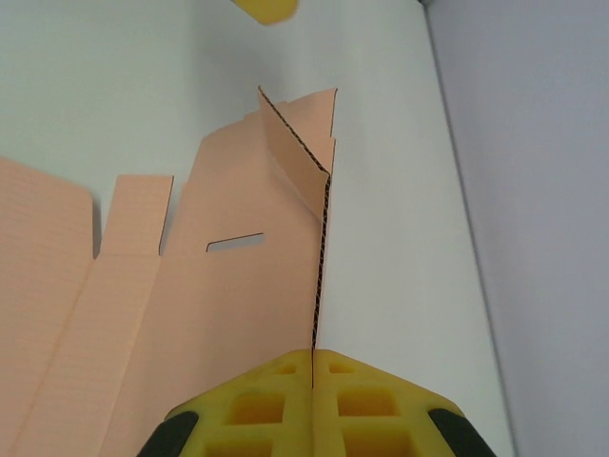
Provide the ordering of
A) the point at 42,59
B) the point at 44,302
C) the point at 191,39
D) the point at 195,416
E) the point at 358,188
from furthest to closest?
the point at 358,188
the point at 191,39
the point at 42,59
the point at 44,302
the point at 195,416

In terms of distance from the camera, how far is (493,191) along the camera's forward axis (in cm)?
53.1

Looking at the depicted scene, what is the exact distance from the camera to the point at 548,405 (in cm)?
44.0

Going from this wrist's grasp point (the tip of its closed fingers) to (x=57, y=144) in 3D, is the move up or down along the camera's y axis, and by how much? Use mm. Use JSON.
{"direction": "up", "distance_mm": 85}

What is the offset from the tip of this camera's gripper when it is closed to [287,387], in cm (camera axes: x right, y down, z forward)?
(-0.5, -0.4, -2.2)

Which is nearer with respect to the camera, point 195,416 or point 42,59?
point 195,416

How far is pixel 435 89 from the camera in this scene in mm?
586

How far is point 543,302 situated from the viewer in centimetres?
46.2

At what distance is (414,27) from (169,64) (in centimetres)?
47.0

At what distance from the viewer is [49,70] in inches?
8.87

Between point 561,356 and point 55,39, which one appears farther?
point 561,356

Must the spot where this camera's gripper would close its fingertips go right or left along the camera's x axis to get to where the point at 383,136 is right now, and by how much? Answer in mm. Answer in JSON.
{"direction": "right", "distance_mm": 91}

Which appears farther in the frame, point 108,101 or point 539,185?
point 539,185

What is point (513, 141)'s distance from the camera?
1.706ft

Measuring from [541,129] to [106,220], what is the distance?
529 mm

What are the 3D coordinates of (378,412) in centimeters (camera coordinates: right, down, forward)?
(1.4, 3.6, 7.2)

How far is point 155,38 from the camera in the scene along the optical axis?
0.28 m

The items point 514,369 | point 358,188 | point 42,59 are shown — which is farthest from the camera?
point 514,369

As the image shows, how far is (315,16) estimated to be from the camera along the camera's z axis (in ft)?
1.39

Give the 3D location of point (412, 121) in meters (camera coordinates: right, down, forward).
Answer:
(0.145, -0.145, 0.509)

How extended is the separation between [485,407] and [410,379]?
0.15m

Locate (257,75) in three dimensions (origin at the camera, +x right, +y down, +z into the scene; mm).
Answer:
(-45, -139, 340)

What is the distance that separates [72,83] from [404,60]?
45.6 centimetres

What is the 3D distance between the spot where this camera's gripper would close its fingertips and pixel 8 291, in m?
0.17

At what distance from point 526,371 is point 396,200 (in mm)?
275

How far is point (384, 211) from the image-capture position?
1.355ft

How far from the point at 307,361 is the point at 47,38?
0.26m
